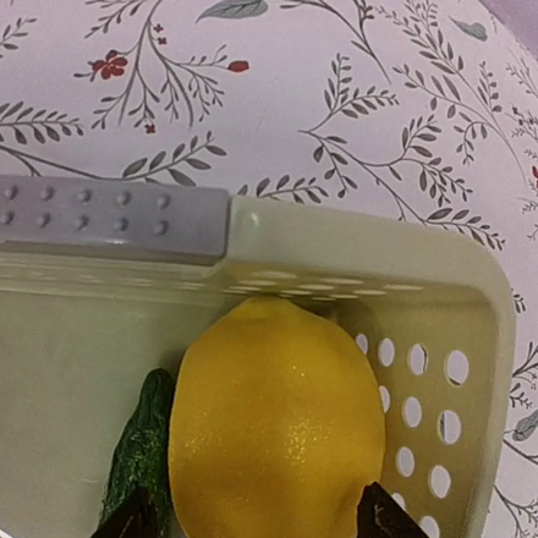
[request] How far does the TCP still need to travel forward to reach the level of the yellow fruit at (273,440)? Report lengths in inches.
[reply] It's 0.4 inches.
